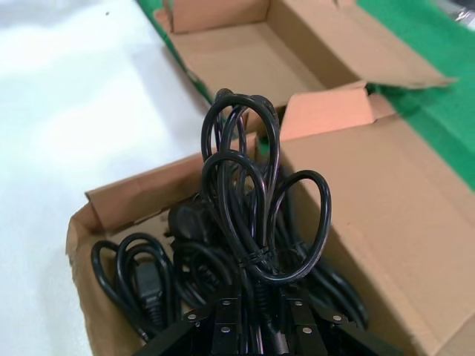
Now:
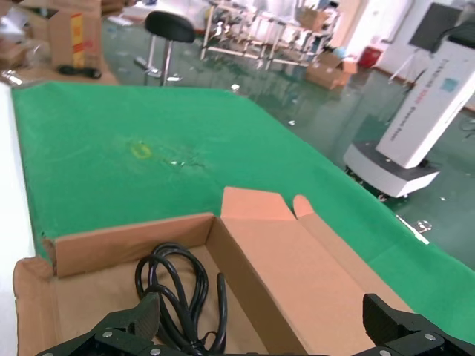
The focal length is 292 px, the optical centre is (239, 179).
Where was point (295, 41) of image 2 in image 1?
out of view
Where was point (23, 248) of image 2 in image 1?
[145, 24]
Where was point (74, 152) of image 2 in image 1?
out of view
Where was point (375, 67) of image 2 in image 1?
out of view
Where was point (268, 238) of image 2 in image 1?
[313, 11]
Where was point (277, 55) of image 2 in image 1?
out of view
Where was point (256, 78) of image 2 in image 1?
out of view
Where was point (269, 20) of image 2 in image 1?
out of view
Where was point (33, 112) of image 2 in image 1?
out of view
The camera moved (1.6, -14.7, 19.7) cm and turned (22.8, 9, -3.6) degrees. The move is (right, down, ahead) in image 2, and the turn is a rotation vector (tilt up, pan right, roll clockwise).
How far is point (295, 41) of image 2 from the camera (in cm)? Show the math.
In image 1: out of view, so can't triangulate
Depth by eye ≈ 518.5 cm
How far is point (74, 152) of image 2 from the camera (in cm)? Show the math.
In image 1: out of view, so can't triangulate
Depth by eye ≈ 46.8 cm
